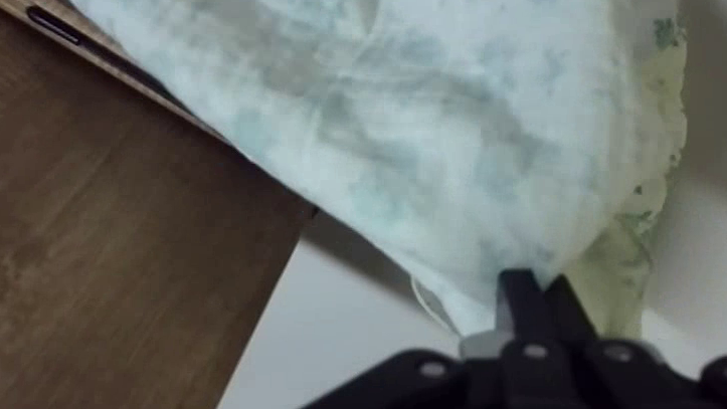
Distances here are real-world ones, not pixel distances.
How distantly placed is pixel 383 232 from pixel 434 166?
0.067ft

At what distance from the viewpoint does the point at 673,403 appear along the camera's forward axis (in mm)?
102

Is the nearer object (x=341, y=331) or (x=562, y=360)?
(x=562, y=360)

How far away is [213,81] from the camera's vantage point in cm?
20.1

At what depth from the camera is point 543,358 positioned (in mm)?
124

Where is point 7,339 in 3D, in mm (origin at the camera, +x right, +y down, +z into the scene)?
(-102, 39, 218)

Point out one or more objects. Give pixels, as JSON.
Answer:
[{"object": "cloth", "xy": [502, 106]}]

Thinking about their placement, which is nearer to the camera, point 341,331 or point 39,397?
point 39,397

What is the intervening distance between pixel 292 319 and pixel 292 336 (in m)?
0.012

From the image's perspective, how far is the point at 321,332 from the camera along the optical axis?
0.391 meters

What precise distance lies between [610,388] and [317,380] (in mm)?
312

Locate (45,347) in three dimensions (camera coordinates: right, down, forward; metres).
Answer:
(-0.093, 0.042, 0.221)

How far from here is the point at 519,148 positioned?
175 mm

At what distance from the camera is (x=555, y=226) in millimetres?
167

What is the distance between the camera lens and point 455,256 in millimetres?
173

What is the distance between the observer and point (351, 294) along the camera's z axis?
1.232 feet
